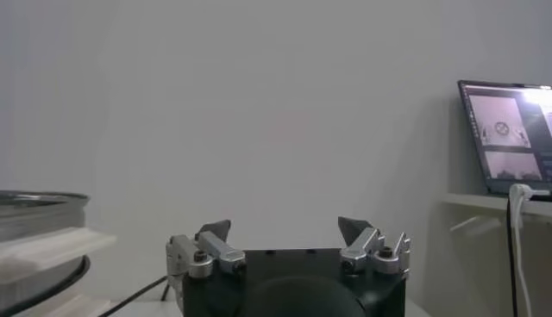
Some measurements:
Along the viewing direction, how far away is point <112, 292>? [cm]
That's 55 cm.

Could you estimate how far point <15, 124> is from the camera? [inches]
Depth: 21 in.

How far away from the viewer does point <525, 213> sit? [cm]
Looks like 42 cm.

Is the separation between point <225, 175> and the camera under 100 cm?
yep

